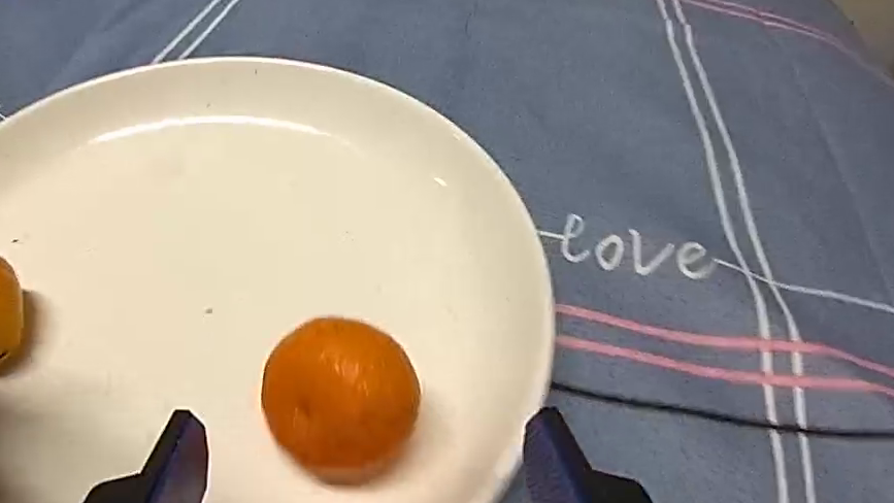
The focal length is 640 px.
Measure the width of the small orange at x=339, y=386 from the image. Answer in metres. 0.043 metres
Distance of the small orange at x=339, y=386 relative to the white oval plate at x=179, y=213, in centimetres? 13.0 centimetres
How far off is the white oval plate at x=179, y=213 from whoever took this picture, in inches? 10.1 inches
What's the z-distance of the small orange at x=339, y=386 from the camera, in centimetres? 16.0 centimetres
